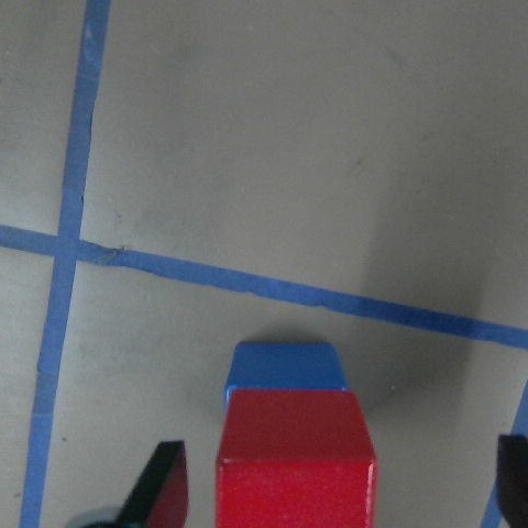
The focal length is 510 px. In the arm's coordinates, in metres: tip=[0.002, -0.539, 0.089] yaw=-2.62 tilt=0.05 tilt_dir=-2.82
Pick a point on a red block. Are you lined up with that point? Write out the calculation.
Red block: at (296, 459)
Going straight down, the gripper lands at: (337, 448)
Gap right in the picture ≈ -0.013 m
Gap up in the picture ≈ -0.001 m
Picture right, in the arm's axes = (cos(yaw), sin(yaw)) = (cos(-2.62), sin(-2.62)) = (-0.867, -0.498)
Picture up, in the arm's axes = (-sin(yaw), cos(yaw)) = (0.498, -0.867)
Move = gap right × picture right + gap up × picture up = -0.013 × (-0.867, -0.498) + (-0.001) × (0.498, -0.867) = (0.011, 0.007) m
Target = tip + move = (0.002, -0.539) + (0.011, 0.007) = (0.013, -0.532) m
Distance to move = √(0.011² + 0.007²) = 0.013 m
Lined up (within 0.02 m)? 0.013 < 0.02, so yes
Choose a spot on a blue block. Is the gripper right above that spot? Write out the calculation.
Blue block: at (262, 365)
Going straight down, the gripper lands at: (337, 448)
Gap right in the picture ≈ -0.026 m
Gap up in the picture ≈ 0.008 m
Picture right, in the arm's axes = (cos(yaw), sin(yaw)) = (cos(-2.62), sin(-2.62)) = (-0.867, -0.498)
Picture up, in the arm's axes = (-sin(yaw), cos(yaw)) = (0.498, -0.867)
Move = gap right × picture right + gap up × picture up = -0.026 × (-0.867, -0.498) + 0.008 × (0.498, -0.867) = (0.027, 0.006) m
Target = tip + move = (0.002, -0.539) + (0.027, 0.006) = (0.029, -0.533) m
Distance to move = √(0.027² + 0.006²) = 0.028 m
Lined up (within 0.02 m)? 0.028 ≥ 0.02, so no
